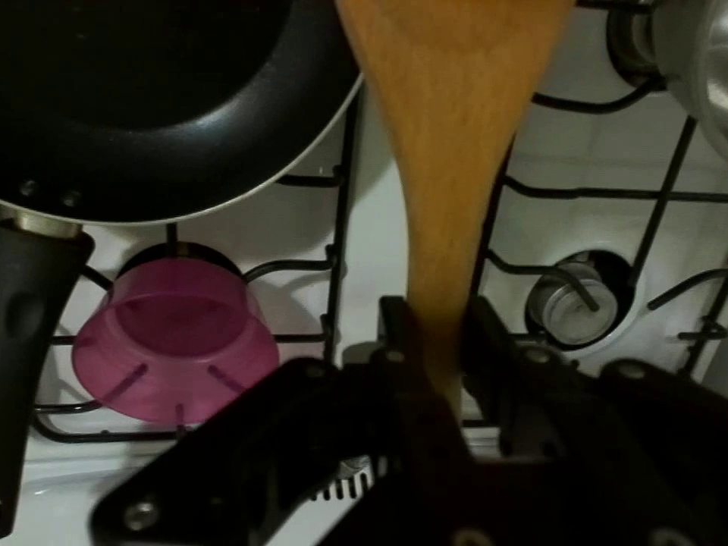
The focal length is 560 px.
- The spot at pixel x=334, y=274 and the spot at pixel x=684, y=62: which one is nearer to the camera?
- the spot at pixel x=684, y=62
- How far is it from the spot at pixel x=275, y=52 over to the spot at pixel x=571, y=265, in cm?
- ~28.6 cm
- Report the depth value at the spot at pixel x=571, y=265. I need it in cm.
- ~45.4 cm
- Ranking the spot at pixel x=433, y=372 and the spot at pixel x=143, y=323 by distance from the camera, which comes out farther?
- the spot at pixel x=143, y=323
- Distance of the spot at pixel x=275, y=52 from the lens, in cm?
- ~29.9 cm
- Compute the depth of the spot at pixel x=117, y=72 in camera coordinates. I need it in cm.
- ~28.9 cm
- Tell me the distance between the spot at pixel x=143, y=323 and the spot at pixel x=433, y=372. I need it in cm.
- ~24.5 cm
